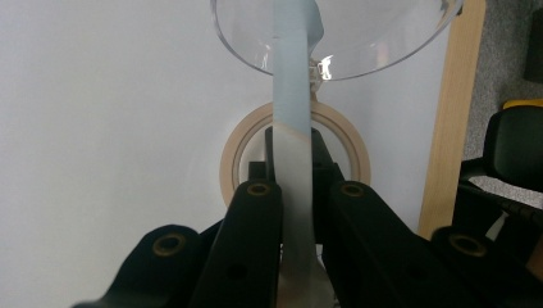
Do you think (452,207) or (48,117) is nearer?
(48,117)

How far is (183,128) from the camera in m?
0.231

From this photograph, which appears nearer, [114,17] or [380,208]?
[380,208]

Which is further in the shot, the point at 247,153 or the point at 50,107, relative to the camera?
the point at 50,107

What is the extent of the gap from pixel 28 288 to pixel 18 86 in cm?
15.9

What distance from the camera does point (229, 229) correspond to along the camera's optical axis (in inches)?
2.49

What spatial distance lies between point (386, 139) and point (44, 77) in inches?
11.55

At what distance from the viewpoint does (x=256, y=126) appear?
14.3 cm

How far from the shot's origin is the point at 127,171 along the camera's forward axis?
0.740 feet

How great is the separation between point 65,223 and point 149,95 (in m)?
0.122

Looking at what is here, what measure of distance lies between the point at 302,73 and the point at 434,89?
8.80 inches

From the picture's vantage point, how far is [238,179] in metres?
0.145

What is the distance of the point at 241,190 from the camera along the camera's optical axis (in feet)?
0.260

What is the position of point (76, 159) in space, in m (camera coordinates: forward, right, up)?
(0.222, -0.157, -0.005)

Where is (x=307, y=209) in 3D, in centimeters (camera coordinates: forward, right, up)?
(8.4, 1.1, -1.7)

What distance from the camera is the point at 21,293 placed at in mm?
214

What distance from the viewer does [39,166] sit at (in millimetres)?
219
